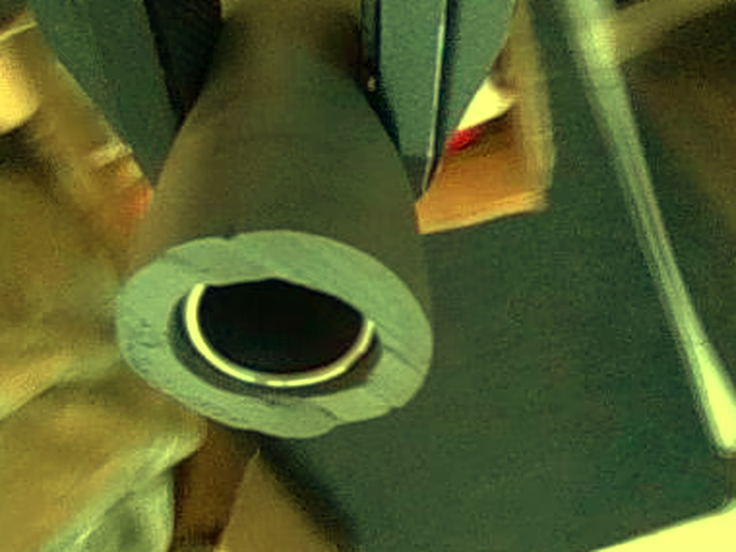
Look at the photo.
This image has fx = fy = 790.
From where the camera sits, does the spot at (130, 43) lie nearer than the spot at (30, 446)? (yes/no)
yes
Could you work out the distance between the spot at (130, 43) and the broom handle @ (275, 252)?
Roughly 2.7 centimetres in a straight line.
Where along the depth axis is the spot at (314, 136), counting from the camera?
Approximately 7.0 centimetres.
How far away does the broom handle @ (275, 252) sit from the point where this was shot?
That's 6.1 centimetres.
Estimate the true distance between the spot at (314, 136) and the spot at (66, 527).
The distance is about 74.0 centimetres.
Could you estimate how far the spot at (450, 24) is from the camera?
Its depth is about 7.4 centimetres.
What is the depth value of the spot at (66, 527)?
It's about 71.1 centimetres away.
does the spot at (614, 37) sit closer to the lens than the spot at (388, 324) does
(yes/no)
no
